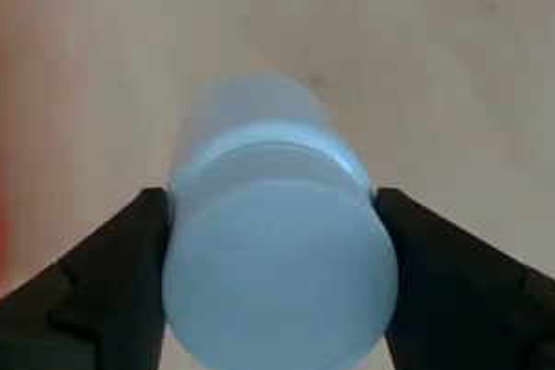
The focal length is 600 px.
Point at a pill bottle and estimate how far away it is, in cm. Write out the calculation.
Position in the image: (274, 253)
Edges: (171, 232), (386, 232)
Size in the image = 386 - 171 = 215 px
Actual size: about 3.1 cm
Distance from the camera = focal length * actual size / size in the image = 600 * 3.1 / 215 = 8.7 cm
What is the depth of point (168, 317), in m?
0.089
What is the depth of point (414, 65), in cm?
23.4
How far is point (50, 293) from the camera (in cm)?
6.7
